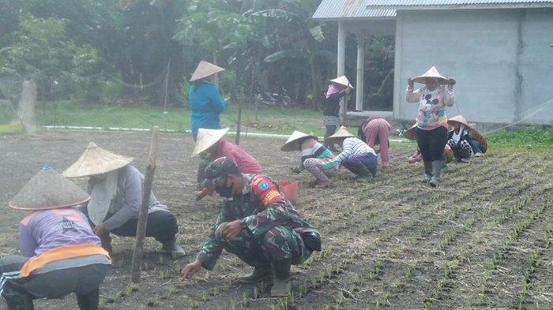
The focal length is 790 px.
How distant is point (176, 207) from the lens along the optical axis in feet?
30.1

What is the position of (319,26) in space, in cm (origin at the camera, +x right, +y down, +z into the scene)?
(142, -425, 2627)

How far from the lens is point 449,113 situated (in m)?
17.8

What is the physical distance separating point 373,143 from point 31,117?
9.29m

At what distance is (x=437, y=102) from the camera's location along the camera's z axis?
10.4 meters

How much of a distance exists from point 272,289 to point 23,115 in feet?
45.3

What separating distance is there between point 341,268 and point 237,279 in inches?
34.5

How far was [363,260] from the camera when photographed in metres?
6.71

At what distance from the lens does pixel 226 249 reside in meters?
5.91

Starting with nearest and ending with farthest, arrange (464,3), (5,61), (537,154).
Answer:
1. (537,154)
2. (464,3)
3. (5,61)

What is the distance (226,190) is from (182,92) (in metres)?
22.5

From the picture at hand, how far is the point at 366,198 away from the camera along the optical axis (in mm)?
9766

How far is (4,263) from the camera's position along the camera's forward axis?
4.79 m

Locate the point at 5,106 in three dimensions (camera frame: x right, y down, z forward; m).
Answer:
(-6.61, -1.19, 19.38)

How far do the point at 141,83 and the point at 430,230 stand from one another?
75.8 ft

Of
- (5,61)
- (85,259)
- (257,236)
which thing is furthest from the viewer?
(5,61)

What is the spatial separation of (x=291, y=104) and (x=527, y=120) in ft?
44.0

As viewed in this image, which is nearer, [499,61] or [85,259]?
[85,259]

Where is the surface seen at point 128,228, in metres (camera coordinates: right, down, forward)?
(-1.25, 0.62, 6.70)

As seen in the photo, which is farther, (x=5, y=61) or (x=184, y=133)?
(x=5, y=61)

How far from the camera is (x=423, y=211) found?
891cm

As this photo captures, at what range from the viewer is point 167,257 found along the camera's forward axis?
6871 millimetres

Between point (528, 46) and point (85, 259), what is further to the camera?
point (528, 46)
